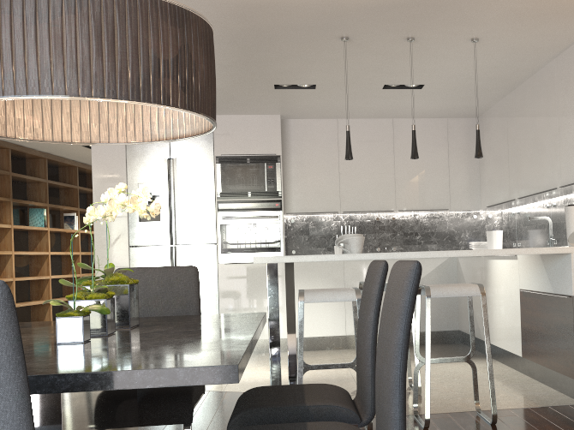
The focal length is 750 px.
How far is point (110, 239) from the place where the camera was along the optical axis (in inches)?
316

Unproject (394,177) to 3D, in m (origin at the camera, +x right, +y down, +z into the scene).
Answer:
(1.19, -0.41, 8.28)

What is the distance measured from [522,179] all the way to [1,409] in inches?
237

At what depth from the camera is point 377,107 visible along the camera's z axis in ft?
25.3

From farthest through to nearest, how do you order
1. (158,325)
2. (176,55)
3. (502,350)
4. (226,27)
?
1. (502,350)
2. (226,27)
3. (158,325)
4. (176,55)

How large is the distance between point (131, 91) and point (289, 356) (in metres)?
3.33

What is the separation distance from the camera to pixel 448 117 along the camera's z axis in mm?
8294

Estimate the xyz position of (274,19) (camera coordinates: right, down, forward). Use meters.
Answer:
(-0.07, -1.24, 4.91)

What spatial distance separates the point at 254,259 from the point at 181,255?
139 inches

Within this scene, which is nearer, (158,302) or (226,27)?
(158,302)

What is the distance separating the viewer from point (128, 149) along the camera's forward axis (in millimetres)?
8084

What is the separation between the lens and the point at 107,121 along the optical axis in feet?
8.01

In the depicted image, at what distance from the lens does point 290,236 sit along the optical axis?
8590mm

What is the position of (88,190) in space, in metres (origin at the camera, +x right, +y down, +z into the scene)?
(-2.93, -0.35, 11.95)

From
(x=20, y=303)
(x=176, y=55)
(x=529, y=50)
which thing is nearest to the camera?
(x=176, y=55)

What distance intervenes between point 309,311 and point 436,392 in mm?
2904

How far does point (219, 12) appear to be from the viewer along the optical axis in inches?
189

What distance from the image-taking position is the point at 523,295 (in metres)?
5.60

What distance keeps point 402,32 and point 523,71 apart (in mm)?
1607

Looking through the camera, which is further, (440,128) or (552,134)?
(440,128)

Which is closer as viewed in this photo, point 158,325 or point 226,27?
point 158,325

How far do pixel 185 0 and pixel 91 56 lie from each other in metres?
2.62

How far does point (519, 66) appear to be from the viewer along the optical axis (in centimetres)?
603
